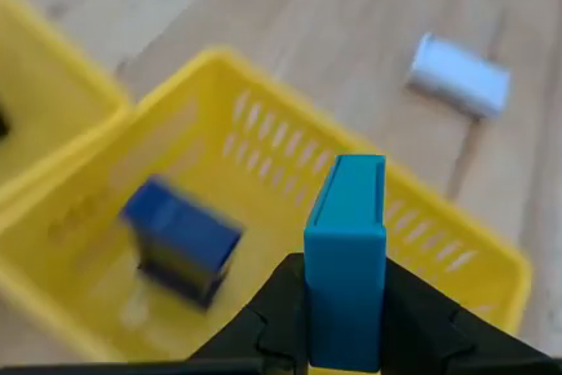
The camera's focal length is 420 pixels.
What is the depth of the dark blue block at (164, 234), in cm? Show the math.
Actual size ≈ 3.7 cm
Endpoints: (123, 209), (225, 272)
Apparent size = sqrt((225 - 123)^2 + (272 - 209)^2) = 120 px
Distance = focal length * actual size / apparent size = 420 * 3.7 / 120 = 12.9 cm
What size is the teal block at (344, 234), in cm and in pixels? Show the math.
Actual size ≈ 5.4 cm
Endpoints: (344, 155), (344, 369)
Apparent size = 369 - 155 = 214 px
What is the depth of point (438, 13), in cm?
31.3
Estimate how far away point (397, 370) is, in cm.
7.6
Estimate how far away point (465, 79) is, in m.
0.26
